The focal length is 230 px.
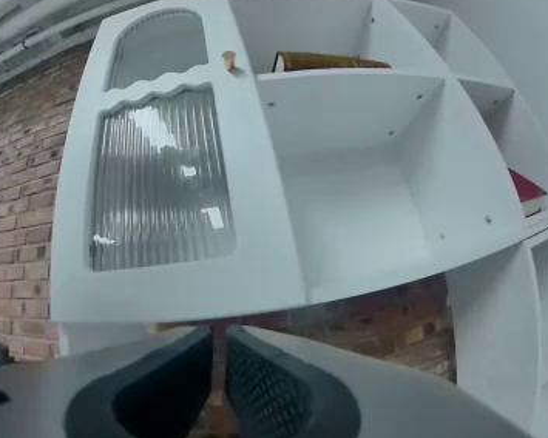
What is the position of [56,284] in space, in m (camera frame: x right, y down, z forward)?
(-0.254, 0.081, 0.197)

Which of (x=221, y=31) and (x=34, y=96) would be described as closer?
(x=221, y=31)

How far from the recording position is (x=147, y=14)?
0.353 meters

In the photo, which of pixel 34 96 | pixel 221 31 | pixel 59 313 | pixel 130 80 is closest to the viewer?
pixel 59 313

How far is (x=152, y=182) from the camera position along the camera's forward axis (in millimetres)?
255

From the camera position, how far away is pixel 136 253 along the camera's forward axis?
0.228 m

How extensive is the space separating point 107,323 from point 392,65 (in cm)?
74.5

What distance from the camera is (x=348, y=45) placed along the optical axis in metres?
0.589

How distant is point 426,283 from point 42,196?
1.171 metres

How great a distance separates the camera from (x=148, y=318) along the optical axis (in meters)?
0.202

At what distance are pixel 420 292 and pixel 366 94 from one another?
1.620 feet

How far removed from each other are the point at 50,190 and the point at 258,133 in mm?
735

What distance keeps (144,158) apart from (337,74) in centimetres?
31.9

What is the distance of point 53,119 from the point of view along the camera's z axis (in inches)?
23.89

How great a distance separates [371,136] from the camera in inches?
21.41

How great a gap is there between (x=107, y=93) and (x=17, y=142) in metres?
0.812

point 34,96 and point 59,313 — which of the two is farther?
point 34,96

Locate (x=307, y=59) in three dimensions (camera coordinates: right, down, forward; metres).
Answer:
(0.063, -0.256, 0.340)

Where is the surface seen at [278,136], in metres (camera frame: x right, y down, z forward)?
(0.013, -0.171, 0.473)

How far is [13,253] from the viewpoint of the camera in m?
0.457

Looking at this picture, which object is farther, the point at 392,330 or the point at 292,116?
the point at 392,330

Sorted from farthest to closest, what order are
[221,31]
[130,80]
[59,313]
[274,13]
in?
[274,13], [221,31], [130,80], [59,313]

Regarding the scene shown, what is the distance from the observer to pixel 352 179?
22.14 inches
